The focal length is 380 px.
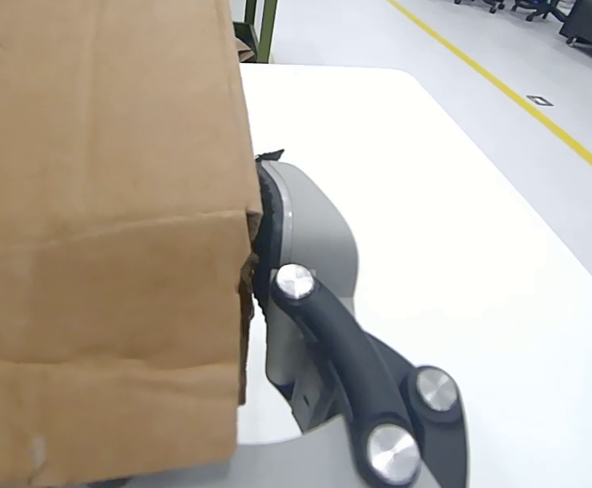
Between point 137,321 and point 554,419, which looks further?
point 554,419

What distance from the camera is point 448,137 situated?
1.654 feet

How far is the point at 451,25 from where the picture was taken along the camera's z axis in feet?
10.603

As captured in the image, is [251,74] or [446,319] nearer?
[446,319]

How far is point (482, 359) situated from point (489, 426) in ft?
0.156

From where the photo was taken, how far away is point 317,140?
1.495 ft

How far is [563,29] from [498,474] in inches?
169.93

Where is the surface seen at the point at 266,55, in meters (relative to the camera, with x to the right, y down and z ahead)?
(-0.086, -0.490, 0.948)

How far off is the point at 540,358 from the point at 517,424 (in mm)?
61

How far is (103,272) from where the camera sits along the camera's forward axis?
2.33 inches

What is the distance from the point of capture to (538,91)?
2459 mm

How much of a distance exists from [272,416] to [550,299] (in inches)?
10.08

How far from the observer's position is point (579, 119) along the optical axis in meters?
2.266

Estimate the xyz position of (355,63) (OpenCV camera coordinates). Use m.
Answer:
(0.356, -1.138, 2.345)

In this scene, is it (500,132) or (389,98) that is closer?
(389,98)

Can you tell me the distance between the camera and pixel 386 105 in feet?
1.772

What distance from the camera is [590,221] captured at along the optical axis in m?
1.577
